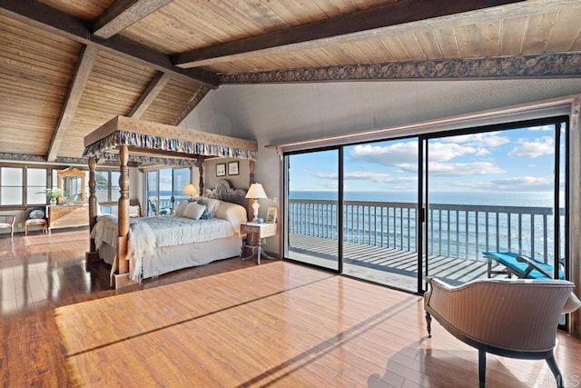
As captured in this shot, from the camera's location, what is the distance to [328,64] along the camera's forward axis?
3.96m

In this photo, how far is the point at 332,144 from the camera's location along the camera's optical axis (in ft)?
14.2

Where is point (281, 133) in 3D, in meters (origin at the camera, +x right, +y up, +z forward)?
(-0.17, 1.18, 5.14)

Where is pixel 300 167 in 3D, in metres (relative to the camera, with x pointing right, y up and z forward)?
(0.20, 0.50, 5.05)

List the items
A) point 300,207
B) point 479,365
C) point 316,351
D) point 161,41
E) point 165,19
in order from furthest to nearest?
point 300,207, point 161,41, point 165,19, point 316,351, point 479,365

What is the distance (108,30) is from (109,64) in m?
2.32

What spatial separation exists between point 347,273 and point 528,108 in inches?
120

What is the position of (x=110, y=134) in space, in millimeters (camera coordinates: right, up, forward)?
(-2630, 874, 3871)

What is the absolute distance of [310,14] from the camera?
2689 millimetres

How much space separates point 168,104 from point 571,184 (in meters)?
8.05

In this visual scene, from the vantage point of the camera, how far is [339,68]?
394cm

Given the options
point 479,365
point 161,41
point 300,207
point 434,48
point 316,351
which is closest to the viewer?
point 479,365

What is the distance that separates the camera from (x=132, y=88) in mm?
6207

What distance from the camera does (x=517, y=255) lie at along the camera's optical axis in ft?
9.73

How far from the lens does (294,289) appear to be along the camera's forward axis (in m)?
3.63

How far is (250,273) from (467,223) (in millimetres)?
3410

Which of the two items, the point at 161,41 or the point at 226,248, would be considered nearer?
the point at 161,41

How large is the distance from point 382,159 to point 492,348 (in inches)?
135

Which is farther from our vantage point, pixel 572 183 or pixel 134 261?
pixel 134 261

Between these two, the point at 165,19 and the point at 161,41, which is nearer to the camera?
the point at 165,19

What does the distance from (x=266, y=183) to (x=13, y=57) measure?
4.80m

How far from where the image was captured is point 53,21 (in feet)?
11.3

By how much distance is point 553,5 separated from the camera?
1.78 meters
